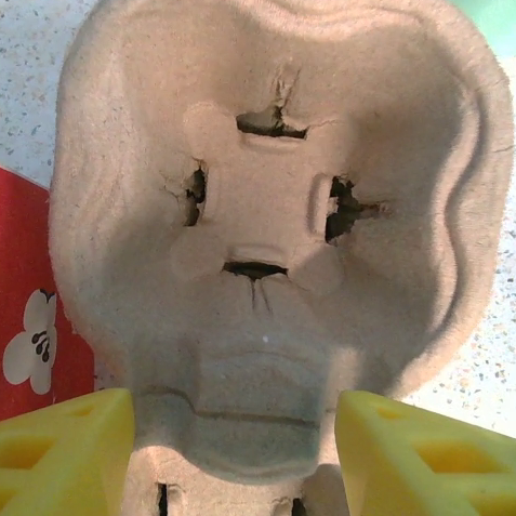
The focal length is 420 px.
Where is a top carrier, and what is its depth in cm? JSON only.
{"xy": [282, 213], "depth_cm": 13.4}
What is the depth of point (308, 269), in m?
0.131
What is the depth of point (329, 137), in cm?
12.9
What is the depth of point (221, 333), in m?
0.101
